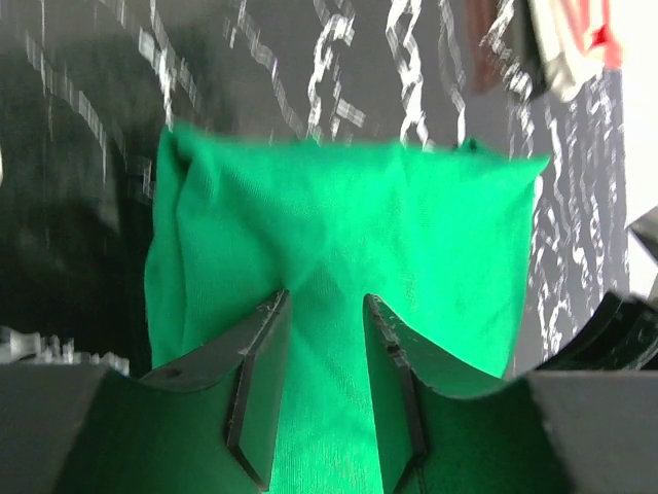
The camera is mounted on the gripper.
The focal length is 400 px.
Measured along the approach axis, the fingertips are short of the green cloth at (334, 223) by 1.2 inches.
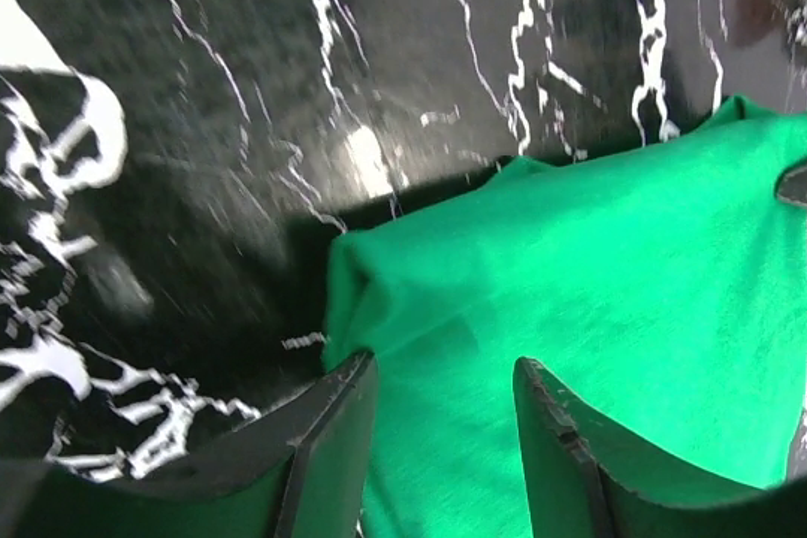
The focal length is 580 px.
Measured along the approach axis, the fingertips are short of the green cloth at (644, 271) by 2.3 inches.
